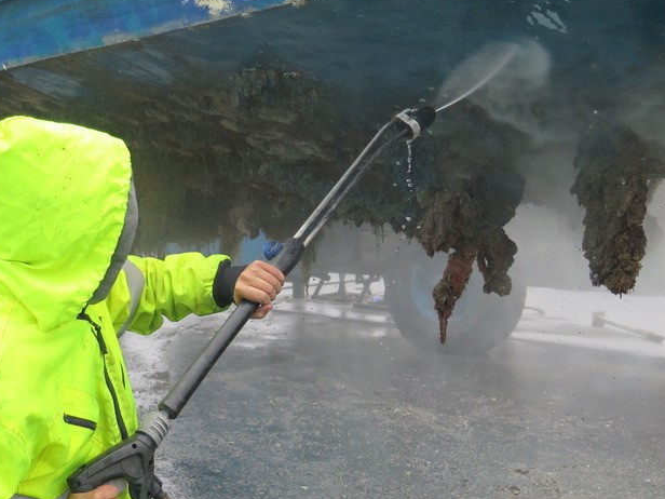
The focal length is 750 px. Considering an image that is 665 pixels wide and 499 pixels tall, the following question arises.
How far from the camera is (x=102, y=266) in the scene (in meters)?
1.15

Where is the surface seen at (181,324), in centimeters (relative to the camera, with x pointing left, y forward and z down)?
(145, 709, 72)

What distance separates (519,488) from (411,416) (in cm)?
108

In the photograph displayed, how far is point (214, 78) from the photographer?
1.81 m

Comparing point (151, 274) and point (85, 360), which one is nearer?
point (85, 360)

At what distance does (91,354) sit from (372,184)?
1164 millimetres

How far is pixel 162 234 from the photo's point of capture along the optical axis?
118 inches

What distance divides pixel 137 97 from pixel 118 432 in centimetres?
108

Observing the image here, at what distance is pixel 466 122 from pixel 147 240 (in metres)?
1.66

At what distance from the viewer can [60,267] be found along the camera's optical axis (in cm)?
112

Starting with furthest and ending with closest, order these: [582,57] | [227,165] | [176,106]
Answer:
1. [227,165]
2. [176,106]
3. [582,57]

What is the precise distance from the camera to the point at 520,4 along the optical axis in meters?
1.35

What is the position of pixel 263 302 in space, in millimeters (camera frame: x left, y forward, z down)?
(143, 1542, 111)

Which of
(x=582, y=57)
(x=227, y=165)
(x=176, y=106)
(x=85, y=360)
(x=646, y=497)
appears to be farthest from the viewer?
(x=646, y=497)

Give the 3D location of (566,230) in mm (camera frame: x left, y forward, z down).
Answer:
(-1346, 4440, -108)

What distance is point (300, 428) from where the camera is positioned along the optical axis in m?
4.02

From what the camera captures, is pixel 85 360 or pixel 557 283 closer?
pixel 85 360

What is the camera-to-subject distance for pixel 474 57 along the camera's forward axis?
161 cm

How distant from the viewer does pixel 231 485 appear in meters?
3.20

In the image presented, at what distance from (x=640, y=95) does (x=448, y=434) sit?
2.64m

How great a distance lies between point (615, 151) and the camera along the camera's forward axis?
181cm

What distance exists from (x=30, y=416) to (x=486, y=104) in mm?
1241
